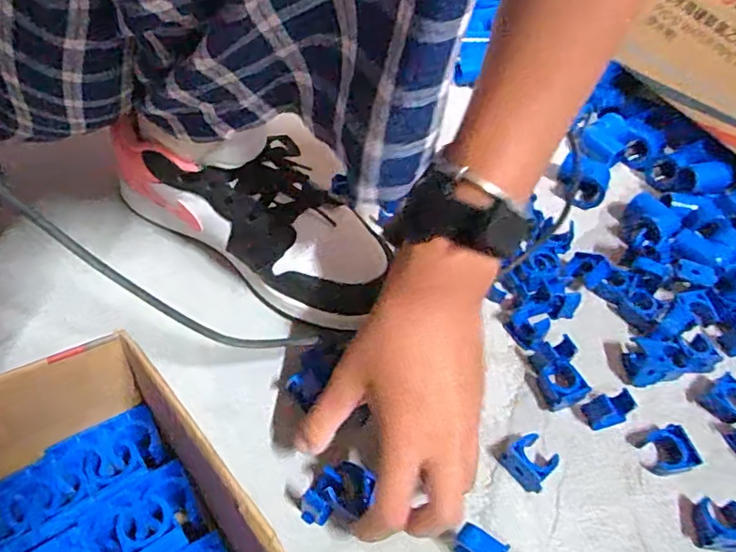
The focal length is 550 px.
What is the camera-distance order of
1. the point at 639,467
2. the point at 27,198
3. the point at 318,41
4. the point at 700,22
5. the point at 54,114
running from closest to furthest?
the point at 318,41 → the point at 54,114 → the point at 639,467 → the point at 27,198 → the point at 700,22

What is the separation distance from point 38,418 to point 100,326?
139 millimetres

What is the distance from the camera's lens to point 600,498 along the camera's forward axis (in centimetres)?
34.6

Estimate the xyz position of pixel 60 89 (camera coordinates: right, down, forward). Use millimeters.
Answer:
(-164, -99, 285)

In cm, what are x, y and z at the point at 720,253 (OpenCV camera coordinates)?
(28.5, -1.8, 46.3)

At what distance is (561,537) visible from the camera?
1.082 feet

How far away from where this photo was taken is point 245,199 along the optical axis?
0.37 metres

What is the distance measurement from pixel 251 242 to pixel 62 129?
13.8cm

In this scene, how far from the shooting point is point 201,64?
0.23 m

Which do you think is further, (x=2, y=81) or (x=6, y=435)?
(x=2, y=81)

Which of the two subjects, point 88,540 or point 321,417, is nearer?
point 88,540

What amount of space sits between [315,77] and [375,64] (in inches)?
2.16

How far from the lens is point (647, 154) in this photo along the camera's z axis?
1.802 ft

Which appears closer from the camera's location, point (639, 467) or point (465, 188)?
point (465, 188)

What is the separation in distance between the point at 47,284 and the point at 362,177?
0.27m

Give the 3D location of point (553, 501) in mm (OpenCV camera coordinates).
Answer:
(112, 137, 341)

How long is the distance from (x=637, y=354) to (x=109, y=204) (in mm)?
422

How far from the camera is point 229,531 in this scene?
270 millimetres

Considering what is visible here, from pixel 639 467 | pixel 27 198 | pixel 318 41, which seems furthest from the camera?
pixel 27 198

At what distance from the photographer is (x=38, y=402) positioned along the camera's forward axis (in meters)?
0.24

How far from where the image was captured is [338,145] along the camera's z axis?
287 mm

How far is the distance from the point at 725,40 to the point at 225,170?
1.407ft

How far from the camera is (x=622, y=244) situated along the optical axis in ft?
1.61
